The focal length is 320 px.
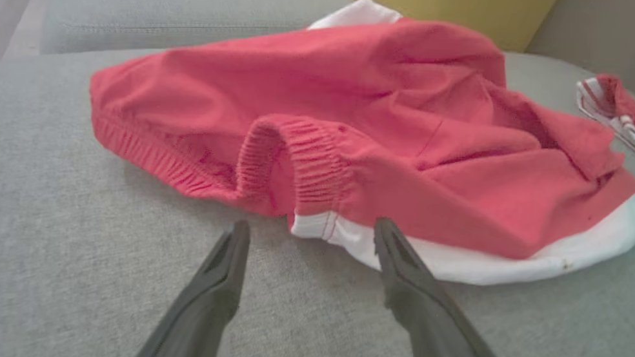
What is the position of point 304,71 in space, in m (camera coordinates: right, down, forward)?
(-0.006, -0.050, 0.151)

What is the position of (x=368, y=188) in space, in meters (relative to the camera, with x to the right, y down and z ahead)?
(0.019, 0.004, 0.121)

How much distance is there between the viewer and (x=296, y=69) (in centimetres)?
15.0

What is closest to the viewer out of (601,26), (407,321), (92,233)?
(407,321)

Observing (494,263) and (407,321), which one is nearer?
(407,321)

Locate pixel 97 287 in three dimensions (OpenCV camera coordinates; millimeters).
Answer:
(-88, 43, 118)

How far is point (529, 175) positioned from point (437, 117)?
0.210ft

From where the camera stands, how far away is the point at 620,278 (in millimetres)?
177

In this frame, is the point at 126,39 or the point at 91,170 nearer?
the point at 91,170

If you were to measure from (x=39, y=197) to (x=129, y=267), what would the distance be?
0.209 ft

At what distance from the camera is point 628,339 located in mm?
151

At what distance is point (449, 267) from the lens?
0.443 ft

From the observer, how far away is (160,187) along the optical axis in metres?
0.16

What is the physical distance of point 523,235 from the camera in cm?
15.2

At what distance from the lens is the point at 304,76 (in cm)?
15.4

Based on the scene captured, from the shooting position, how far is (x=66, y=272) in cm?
12.0

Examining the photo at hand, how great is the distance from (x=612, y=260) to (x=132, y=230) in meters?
0.27

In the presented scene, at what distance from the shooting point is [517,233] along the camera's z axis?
14.9 centimetres

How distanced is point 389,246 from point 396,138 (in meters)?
0.10

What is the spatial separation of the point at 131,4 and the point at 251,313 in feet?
1.57

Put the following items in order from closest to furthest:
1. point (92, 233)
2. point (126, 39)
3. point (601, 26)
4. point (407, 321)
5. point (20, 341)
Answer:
point (407, 321) → point (20, 341) → point (92, 233) → point (126, 39) → point (601, 26)

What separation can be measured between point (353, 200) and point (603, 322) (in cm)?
15.3

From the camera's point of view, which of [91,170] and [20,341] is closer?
[20,341]
